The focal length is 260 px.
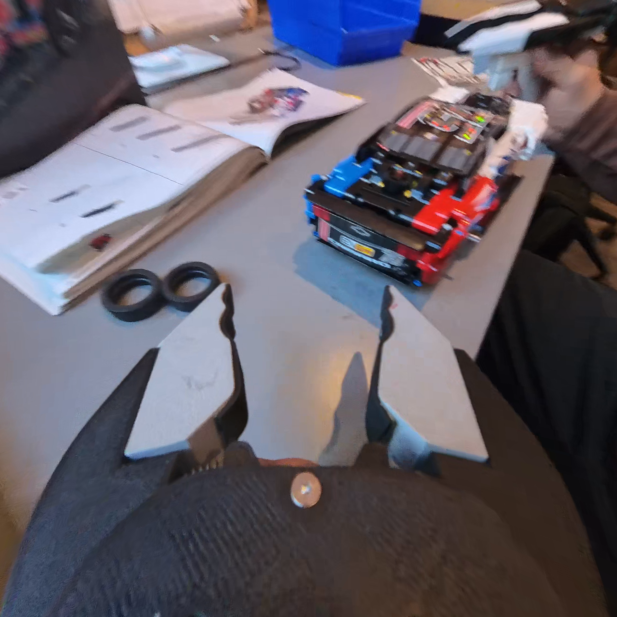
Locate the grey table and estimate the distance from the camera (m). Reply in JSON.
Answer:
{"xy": [267, 217], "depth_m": 0.268}

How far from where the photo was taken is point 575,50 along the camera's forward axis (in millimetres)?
293

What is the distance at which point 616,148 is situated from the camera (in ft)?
1.013

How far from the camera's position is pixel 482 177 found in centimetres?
19.4

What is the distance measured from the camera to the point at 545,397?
294 mm

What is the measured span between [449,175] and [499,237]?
12.2cm

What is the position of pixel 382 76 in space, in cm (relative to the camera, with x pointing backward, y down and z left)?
(-51.3, -46.1, -14.6)

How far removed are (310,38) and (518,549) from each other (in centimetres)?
79.9

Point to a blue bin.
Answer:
(344, 30)

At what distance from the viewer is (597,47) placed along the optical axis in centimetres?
30.1

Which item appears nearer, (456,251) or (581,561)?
(581,561)

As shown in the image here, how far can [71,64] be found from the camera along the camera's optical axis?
0.287m

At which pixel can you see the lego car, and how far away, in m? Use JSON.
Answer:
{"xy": [410, 197], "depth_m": 0.184}

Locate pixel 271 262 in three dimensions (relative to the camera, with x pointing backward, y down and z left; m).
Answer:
(-0.234, -0.042, 0.033)

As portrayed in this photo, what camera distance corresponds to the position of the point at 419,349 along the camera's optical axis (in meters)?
0.088

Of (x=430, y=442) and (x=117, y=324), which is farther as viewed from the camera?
(x=117, y=324)

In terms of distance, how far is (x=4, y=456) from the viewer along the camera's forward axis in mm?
147

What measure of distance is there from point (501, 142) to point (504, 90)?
21.0 centimetres

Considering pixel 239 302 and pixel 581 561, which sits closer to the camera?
pixel 581 561

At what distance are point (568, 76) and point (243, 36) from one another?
0.710m
